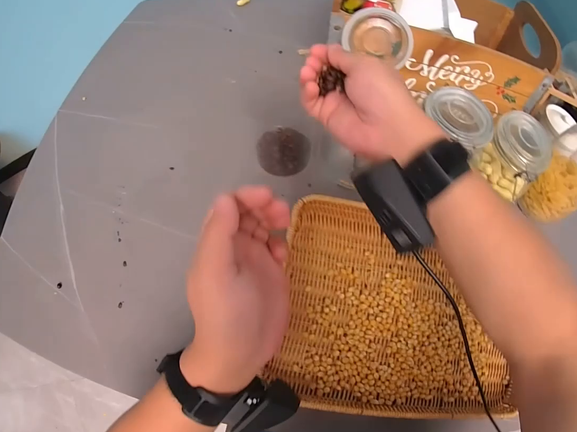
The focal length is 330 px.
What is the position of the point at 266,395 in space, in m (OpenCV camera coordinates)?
(-0.019, 0.138, 0.221)

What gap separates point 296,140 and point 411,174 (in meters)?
0.268

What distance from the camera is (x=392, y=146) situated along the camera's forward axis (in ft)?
0.779

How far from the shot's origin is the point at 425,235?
0.213m

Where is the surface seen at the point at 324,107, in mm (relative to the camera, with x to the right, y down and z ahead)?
(32, -100, 285)

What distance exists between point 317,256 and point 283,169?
13.2 centimetres

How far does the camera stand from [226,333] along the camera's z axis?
0.193 m

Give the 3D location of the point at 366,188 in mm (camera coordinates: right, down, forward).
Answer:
(53, -19, 215)

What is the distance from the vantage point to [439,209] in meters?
0.220

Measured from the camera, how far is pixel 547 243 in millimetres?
179

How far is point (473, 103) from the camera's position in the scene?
1.120 ft

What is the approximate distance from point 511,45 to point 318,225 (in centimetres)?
50.9

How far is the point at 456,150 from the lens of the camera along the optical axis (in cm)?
21.5

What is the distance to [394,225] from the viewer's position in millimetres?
220

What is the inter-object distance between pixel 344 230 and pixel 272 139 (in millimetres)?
166

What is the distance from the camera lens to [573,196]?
358 mm

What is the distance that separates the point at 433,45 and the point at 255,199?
1.135 ft

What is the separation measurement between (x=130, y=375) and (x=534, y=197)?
634mm
